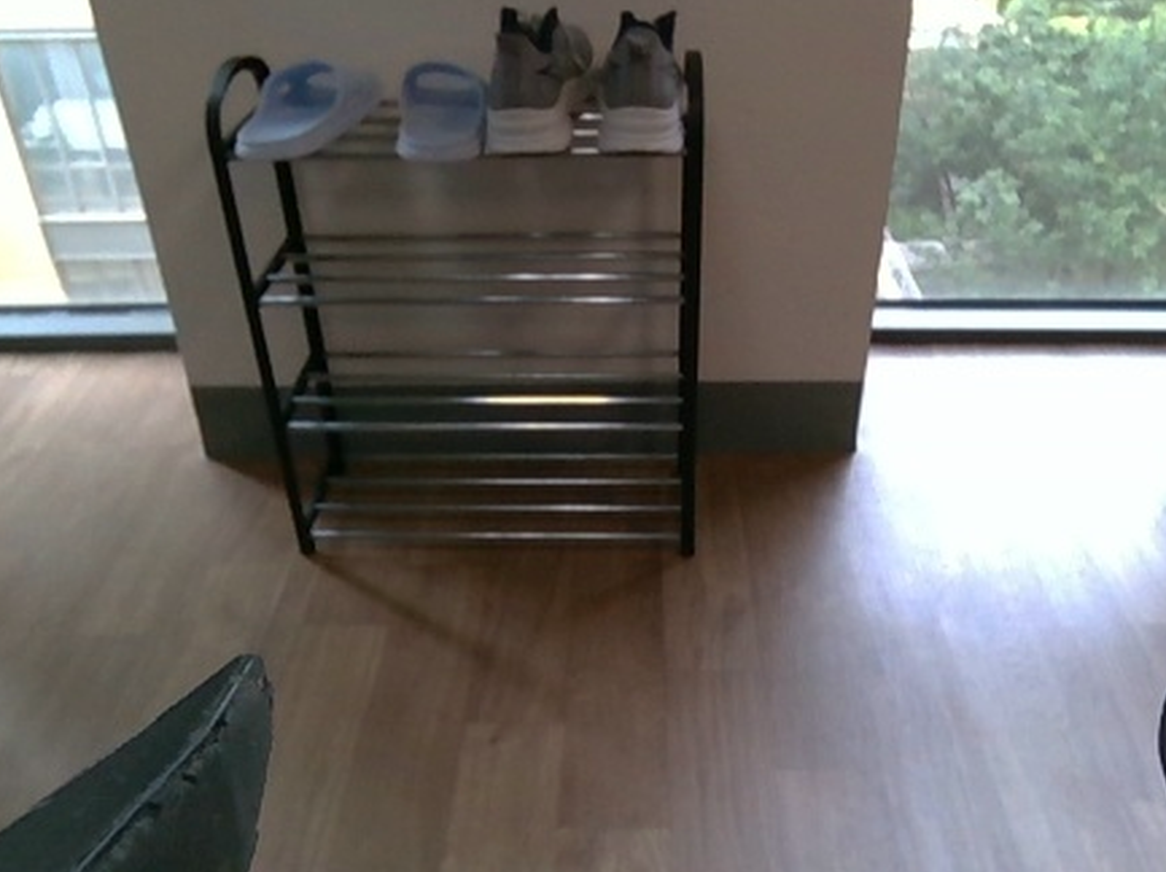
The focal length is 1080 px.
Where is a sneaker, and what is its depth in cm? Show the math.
Pixel: (542, 57)
Edge pixels: (536, 151), (542, 17)
Span in pixels = √((542 − 536)² + (151 − 17)²) = 134 px
Physical span ≈ 14.2 cm
Depth = focal length × physical span / span in pixels = 1080 × 14.2 / 134 = 114.4 cm
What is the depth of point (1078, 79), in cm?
169.8
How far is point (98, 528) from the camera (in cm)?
136.5
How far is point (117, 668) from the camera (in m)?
1.152
